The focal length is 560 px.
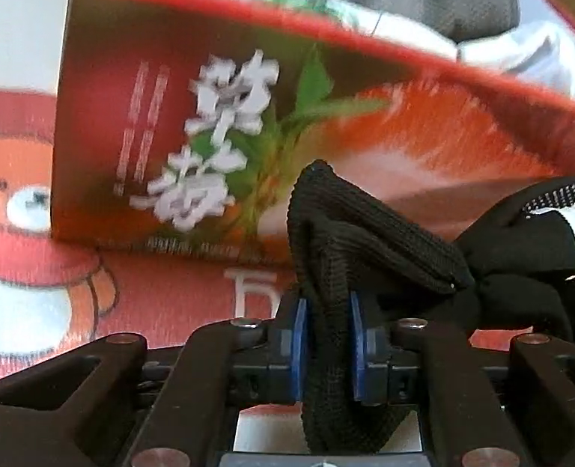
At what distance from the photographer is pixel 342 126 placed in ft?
0.68

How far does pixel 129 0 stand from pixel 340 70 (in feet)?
0.25

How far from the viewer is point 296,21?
0.17 m

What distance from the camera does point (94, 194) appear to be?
21.7cm

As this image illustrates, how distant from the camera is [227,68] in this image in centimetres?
18.0

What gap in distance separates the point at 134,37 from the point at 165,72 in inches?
0.68

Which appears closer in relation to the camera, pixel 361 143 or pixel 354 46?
pixel 354 46

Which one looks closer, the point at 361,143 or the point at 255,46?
the point at 255,46

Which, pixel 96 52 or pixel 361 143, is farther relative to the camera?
pixel 361 143

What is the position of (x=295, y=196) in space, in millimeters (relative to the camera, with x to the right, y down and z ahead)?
(2, -10, 154)

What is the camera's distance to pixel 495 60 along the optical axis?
31.3cm

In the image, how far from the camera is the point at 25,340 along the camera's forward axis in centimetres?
20.3

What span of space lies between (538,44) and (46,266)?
302 millimetres

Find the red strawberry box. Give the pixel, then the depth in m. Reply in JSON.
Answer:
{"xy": [335, 124], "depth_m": 0.207}

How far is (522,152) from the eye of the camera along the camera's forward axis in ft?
0.77

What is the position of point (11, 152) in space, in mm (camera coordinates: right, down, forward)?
(-140, -37, 259)

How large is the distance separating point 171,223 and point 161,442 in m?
0.17

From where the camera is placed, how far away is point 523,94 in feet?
0.68
